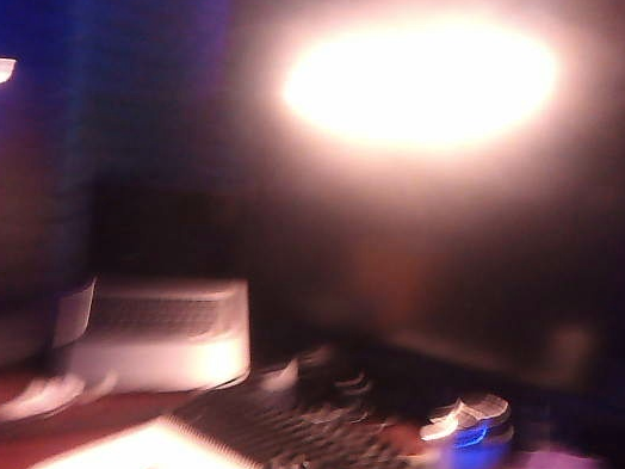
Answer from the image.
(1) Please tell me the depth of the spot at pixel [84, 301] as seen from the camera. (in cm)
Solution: About 99.4 cm.
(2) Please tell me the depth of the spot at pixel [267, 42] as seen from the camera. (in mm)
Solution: About 921 mm.
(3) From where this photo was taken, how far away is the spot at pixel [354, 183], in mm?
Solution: About 920 mm.
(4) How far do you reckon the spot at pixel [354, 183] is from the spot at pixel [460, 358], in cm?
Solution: About 34.4 cm.
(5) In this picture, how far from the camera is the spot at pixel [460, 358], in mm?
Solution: About 885 mm.
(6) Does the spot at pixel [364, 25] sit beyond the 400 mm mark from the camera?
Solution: Yes.
